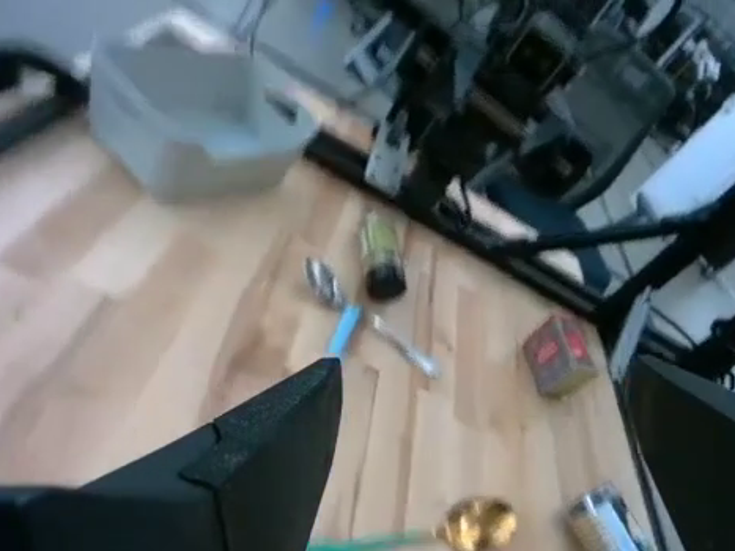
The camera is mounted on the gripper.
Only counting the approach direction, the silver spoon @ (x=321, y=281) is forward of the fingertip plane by 39 centimeters.
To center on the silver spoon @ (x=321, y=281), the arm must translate left.
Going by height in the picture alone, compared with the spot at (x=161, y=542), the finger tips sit higher.
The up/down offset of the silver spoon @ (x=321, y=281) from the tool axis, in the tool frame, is 11 centimeters down.
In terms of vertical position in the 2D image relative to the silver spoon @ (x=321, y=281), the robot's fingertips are further down.
